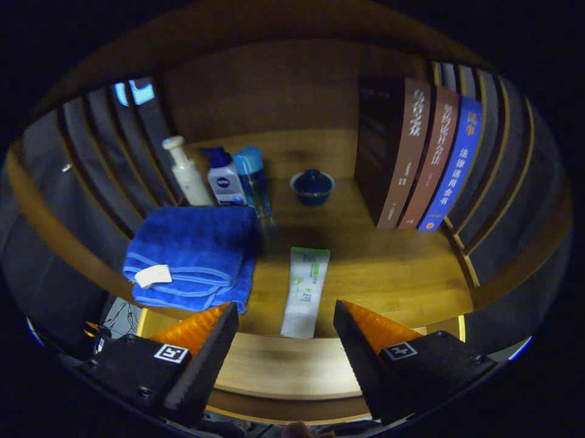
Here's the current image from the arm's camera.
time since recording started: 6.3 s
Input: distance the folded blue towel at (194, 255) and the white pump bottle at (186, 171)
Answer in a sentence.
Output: Going straight from the folded blue towel at (194, 255) to the white pump bottle at (186, 171) covers 0.163 meters.
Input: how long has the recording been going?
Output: it's been going for 6.3 seconds.
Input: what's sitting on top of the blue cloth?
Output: a small white tag or label is on the blue cloth.
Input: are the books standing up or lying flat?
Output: standing upright
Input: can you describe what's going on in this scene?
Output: a gripper with black and orange fingers is facing a wooden shelf or surface with slatted sides. there's a blue cloth and some bottles on the left, a small dark lidded pot at the back, and thick books on the right. a white and green tube lies in the middle near the front.
